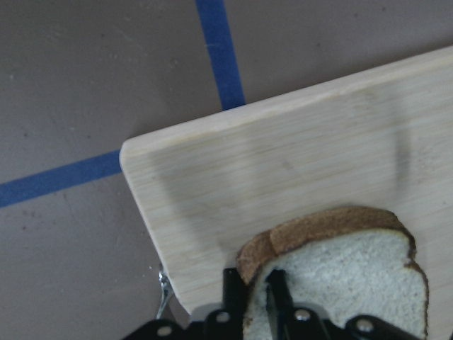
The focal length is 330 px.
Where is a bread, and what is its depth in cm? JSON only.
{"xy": [347, 258], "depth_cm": 14.3}
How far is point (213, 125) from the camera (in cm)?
12.6
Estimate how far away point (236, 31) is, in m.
0.124
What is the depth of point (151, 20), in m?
0.118
